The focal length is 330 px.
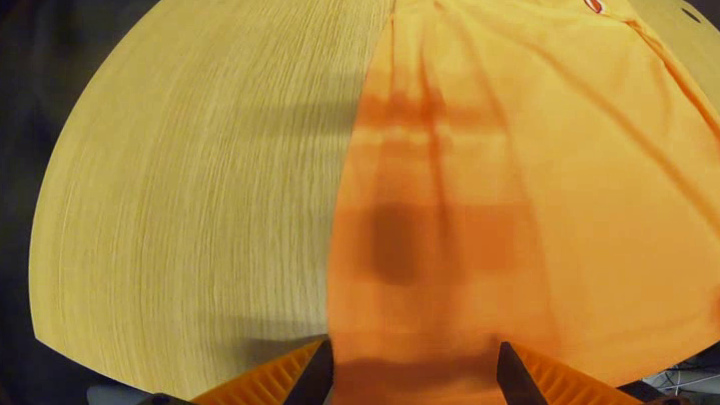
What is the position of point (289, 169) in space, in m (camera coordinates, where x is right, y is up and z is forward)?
(-0.044, 0.023, 0.191)

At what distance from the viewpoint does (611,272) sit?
0.469ft

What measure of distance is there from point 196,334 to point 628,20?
558 millimetres

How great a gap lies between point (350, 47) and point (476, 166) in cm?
14.9

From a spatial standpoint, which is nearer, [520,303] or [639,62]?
[520,303]

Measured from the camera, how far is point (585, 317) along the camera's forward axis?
0.136 meters

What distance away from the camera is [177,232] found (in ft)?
0.607

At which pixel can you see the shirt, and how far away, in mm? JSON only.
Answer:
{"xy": [517, 184], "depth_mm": 175}

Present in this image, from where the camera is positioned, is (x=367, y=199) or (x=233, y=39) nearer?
(x=367, y=199)

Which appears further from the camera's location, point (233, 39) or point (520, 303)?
point (233, 39)

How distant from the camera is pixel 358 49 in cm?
22.6

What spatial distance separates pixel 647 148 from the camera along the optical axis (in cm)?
16.5

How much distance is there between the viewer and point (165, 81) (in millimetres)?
243

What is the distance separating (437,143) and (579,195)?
9.8 cm

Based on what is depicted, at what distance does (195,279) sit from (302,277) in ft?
0.235

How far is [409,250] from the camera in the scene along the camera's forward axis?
164mm

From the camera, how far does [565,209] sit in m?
0.163

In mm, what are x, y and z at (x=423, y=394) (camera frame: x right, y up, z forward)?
(29, -113, 135)
